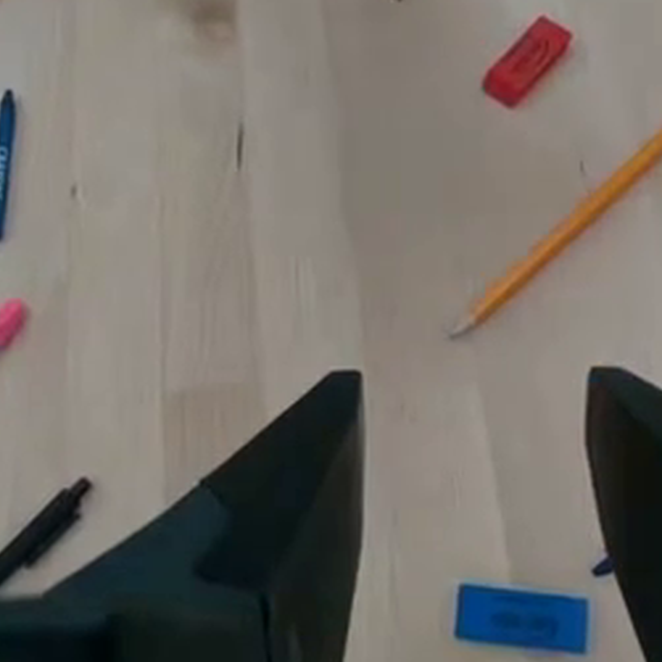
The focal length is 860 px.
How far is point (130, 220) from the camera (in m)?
0.428
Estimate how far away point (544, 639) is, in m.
0.324
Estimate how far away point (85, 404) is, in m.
0.392
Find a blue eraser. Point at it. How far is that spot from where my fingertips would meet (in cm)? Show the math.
Where the fingertips would meet: pixel (485, 409), depth ≈ 10.9 cm
Blue eraser: pixel (520, 615), depth ≈ 32.8 cm
Forward = object depth - fingertip depth = 32.8 - 10.9 = 21.9 cm
Right of the fingertips ≈ 3.5 cm
Down from the fingertips ≈ 11.7 cm
Total distance = sqrt(forward^2 + right^2 + down^2) = sqrt(21.9^2 + 3.5^2 + 11.7^2) = 25.1 cm
